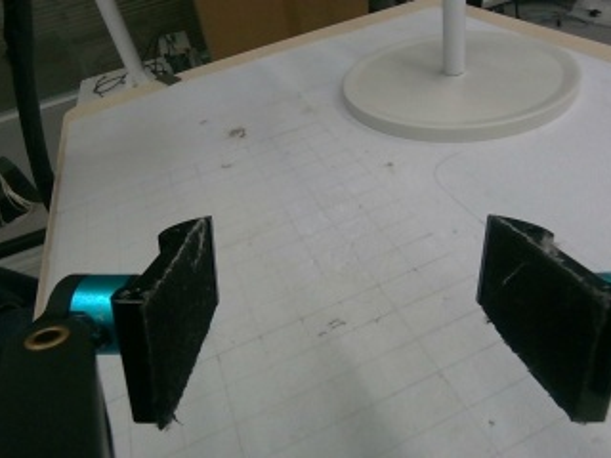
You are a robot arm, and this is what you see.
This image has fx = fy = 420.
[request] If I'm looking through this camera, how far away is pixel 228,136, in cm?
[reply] Depth: 39.6 cm.
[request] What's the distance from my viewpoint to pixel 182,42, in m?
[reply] That's 2.239 m.
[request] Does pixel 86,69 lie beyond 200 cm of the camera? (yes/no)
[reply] Yes
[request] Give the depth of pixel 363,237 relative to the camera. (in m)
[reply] Pixel 363,237 sits about 0.264 m away.
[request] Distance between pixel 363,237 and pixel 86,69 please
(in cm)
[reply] I'd say 285.7 cm.
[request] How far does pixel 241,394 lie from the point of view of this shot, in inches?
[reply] 7.9 in, roughly.
